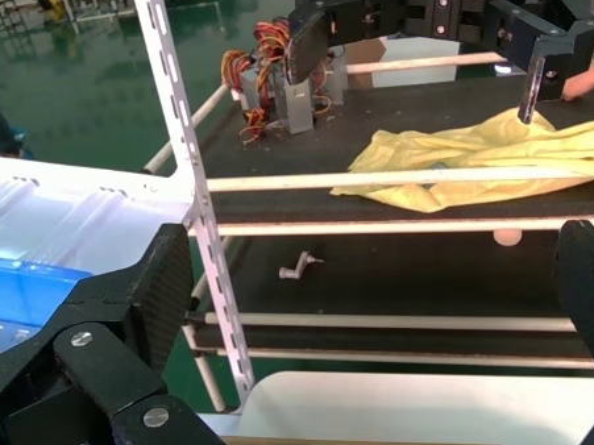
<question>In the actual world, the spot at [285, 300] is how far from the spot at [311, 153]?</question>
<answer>About 0.40 metres, straight-line.</answer>
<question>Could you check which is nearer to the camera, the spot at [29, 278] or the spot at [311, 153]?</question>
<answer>That would be the spot at [29, 278].</answer>
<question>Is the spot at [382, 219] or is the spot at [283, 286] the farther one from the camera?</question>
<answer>That would be the spot at [283, 286].</answer>
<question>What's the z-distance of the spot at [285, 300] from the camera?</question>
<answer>1.51 metres or so.</answer>
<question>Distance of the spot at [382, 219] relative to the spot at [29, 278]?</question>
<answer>About 0.80 metres, straight-line.</answer>
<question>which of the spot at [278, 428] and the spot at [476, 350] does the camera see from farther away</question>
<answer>The farther one is the spot at [476, 350].</answer>
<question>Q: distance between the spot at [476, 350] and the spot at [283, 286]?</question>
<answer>They're about 0.53 metres apart.</answer>
